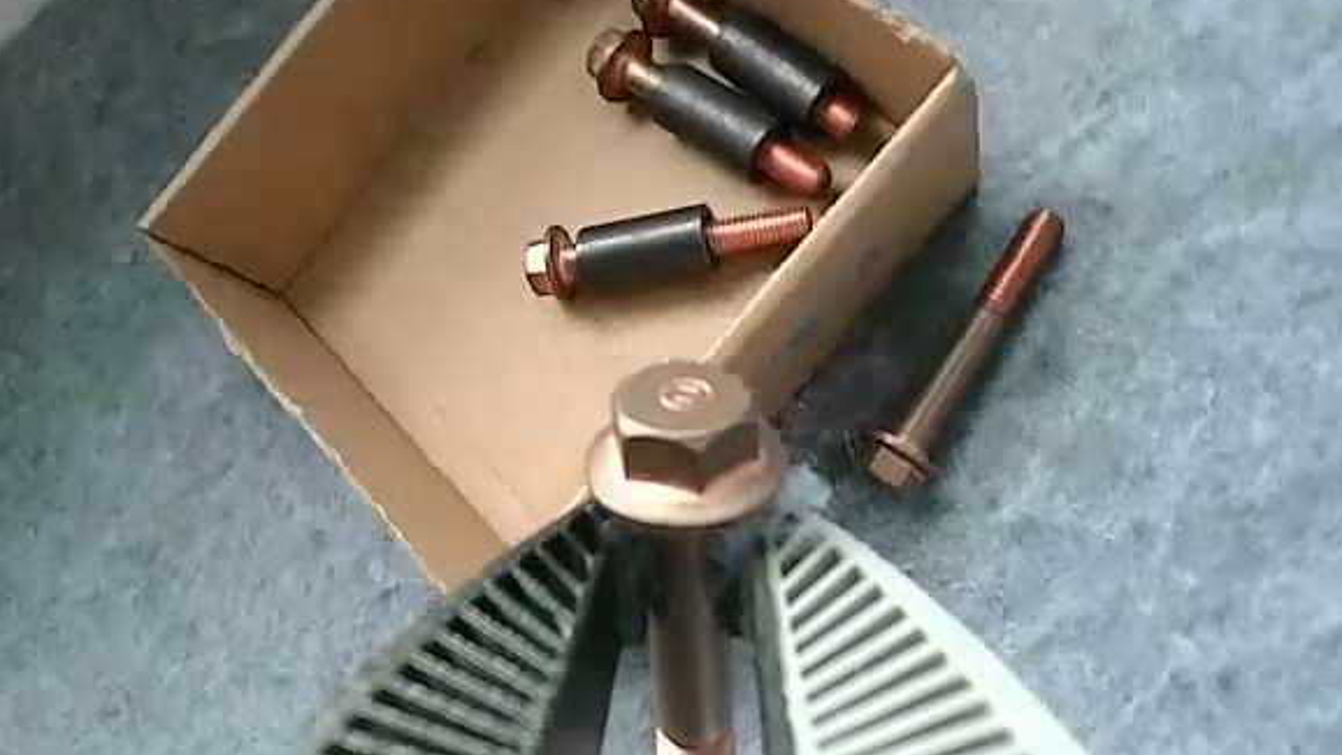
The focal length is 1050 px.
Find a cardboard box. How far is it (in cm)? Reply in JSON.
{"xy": [351, 217], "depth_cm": 31.2}
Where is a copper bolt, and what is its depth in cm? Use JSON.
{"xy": [904, 447], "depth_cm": 23.2}
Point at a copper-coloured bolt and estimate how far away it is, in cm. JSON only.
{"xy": [688, 461], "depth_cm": 11.1}
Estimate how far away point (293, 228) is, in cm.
30.2
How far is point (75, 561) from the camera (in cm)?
31.9
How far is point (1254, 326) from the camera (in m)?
0.23
